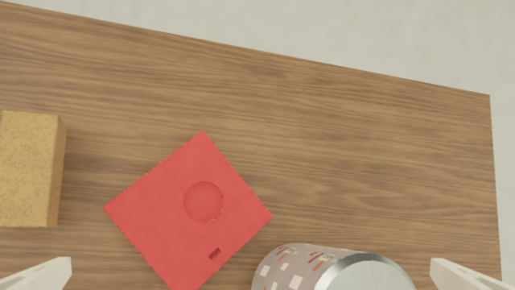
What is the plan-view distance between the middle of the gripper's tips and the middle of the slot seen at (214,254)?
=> 2.7 centimeters
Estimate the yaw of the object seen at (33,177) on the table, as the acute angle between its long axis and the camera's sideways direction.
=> 89 deg
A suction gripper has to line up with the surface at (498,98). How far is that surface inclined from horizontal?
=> 0 deg
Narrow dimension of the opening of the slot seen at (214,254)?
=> 0.5 centimeters
